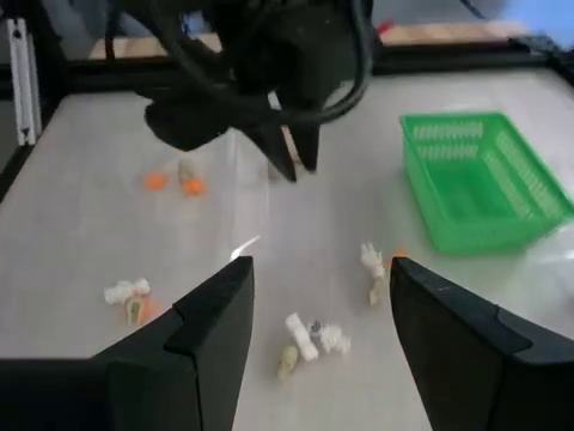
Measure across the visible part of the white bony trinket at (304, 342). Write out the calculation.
Physical span ≈ 3.6 cm
Edges: (290, 315), (313, 360)
Span in the image = √((313 - 290)² + (360 - 315)²) = 51 px
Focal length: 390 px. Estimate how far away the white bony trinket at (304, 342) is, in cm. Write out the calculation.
Distance = focal length × physical span / span in the image = 390 × 3.6 / 51 = 27.5 cm
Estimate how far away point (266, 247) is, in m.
0.360
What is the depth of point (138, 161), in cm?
44.8
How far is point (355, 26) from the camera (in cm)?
23.2
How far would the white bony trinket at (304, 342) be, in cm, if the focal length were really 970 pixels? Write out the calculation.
Distance = focal length × physical span / span in the image = 970 × 3.6 / 51 = 68.5 cm
